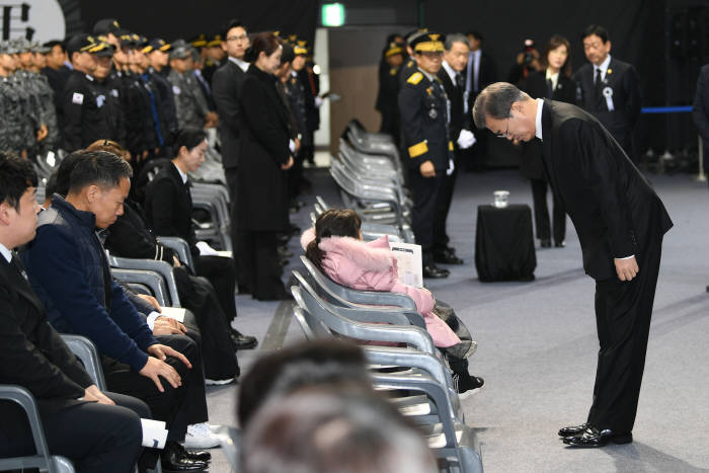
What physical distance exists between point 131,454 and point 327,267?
7.56 ft

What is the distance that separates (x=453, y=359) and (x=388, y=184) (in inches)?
257

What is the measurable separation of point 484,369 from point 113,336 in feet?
11.0

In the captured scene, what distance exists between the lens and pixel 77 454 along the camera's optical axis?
16.9 ft

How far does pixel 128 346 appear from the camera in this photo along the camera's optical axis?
6.06 metres

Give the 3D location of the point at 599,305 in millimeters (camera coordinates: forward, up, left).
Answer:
(7176, -257, -912)

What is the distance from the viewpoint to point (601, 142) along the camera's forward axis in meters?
6.70

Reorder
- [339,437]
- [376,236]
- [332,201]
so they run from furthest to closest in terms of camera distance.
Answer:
[332,201] > [376,236] > [339,437]

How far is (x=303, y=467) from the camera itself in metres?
1.72

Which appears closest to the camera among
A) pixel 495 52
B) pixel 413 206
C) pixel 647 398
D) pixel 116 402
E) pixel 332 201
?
pixel 116 402

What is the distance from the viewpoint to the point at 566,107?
6.84 metres

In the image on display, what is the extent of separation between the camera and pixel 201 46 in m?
22.8

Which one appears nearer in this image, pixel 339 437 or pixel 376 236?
pixel 339 437

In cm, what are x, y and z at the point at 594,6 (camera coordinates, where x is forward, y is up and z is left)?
(2683, 320, -334)

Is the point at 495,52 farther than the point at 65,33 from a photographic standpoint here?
Yes

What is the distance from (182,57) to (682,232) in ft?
19.3

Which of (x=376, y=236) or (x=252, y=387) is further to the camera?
(x=376, y=236)

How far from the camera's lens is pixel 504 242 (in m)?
13.0

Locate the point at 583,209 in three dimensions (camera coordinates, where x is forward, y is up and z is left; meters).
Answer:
(6.83, 0.10, -0.81)

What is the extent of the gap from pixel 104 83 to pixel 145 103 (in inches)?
55.0

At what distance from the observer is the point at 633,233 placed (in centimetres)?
678

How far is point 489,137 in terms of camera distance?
2727 cm

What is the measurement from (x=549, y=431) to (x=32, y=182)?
285 centimetres
